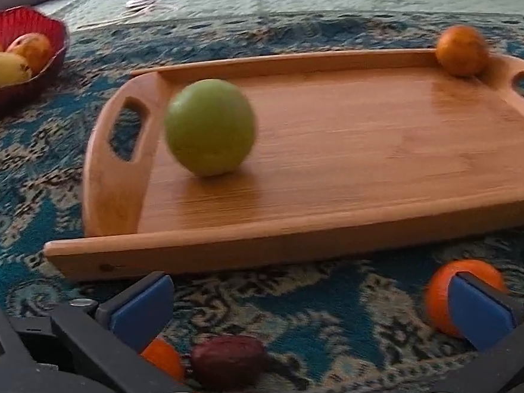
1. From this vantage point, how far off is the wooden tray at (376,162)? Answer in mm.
294
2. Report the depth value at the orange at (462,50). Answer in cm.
40.2
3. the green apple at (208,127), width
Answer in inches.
2.2
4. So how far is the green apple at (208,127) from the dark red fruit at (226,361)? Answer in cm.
13.7
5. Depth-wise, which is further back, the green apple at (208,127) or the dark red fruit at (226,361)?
green apple
